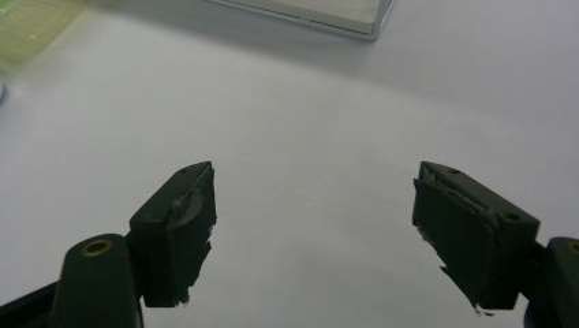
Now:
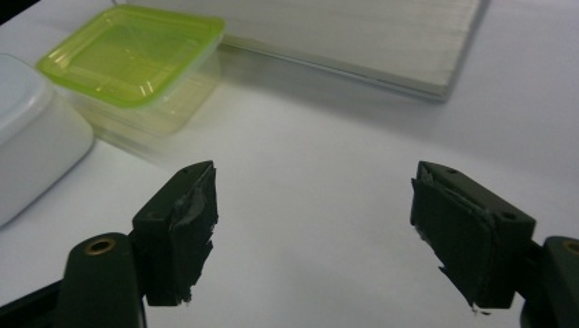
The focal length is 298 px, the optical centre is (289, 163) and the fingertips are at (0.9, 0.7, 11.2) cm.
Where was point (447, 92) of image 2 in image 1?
[374, 30]
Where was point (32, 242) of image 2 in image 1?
out of view
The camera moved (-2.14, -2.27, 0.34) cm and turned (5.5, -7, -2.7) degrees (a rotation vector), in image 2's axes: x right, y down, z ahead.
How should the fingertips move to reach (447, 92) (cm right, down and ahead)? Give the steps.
Same point in image 1: (374, 30)
Lens distortion: small
Without the rotation = (374, 30) rotated by (-5.5, 7, 2.7) degrees = (417, 63)
Disparity in x = 417 − 447 = -30 px
Pixels from centre = 417 − 289 = 128 px
Depth = (focal length × move right − pixels from centre × move ahead) / disparity = (298 × (-2.14) − 128 × 0.34) / (-30) = (-637.72 − 43.52) / (-30) = -681.24 / (-30) = 22.7 cm
Right of the camera ≈ 12.2 cm
Down from the camera ≈ -5.5 cm
From the fingertips = (right, down, depth) − fingertips = (12.2, -5.5, 22.7) − (0.9, 0.7, 11.2) = (11.3, -6.2, 11.5) cm
Between the fingers? no
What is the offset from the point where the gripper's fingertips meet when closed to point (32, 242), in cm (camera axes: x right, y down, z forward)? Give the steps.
Same point in image 1: out of view, so can't triangulate
Estimated depth ≈ 22.0 cm
Right of the camera ≈ -19.2 cm
Down from the camera ≈ 5.9 cm
From the fingertips = (right, down, depth) − fingertips = (-19.2, 5.9, 22.0) − (0.9, 0.7, 11.2) = (-20.1, 5.2, 10.8) cm
Between the fingers? no
